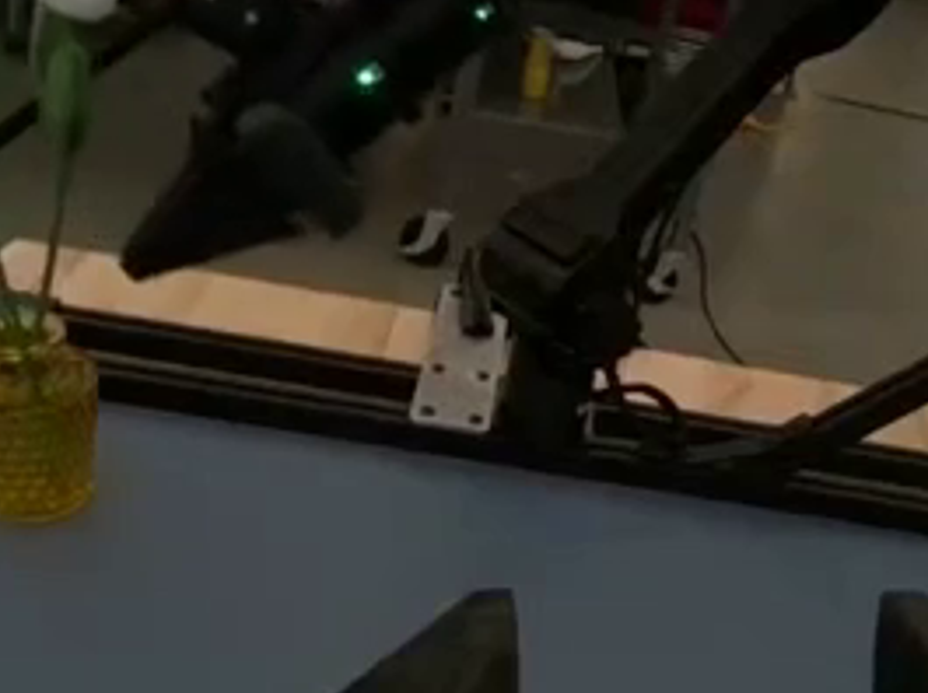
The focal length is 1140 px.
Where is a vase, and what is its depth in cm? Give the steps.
Location: (22, 376)
Edges: (19, 327), (19, 519)
Span in pixels = 519 - 327 = 192 px
Real span: about 10.2 cm
Distance = focal length * real span / span in pixels = 1140 * 10.2 / 192 = 60.6 cm
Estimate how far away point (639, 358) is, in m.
0.85
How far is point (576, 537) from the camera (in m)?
0.67
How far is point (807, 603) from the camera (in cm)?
66.5
